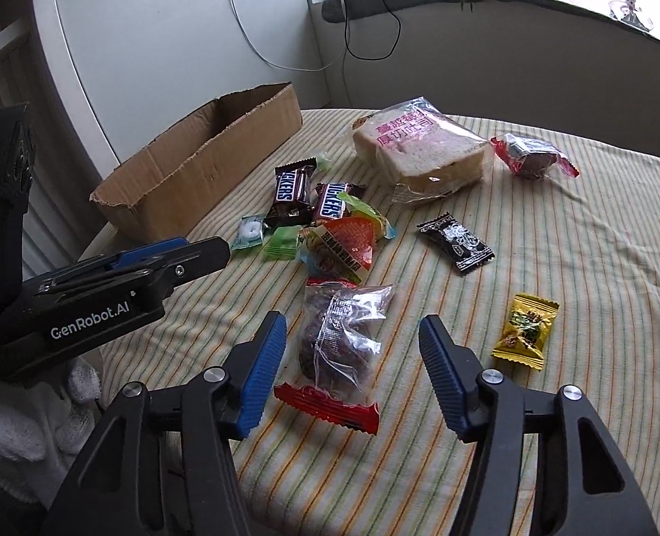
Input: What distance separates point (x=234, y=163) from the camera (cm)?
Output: 26.9 cm.
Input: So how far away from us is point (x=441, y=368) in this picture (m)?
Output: 0.087 m.
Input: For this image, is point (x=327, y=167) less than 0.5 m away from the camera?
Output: Yes.
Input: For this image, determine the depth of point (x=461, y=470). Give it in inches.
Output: 3.7 in.
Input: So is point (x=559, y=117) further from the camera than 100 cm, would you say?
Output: No.
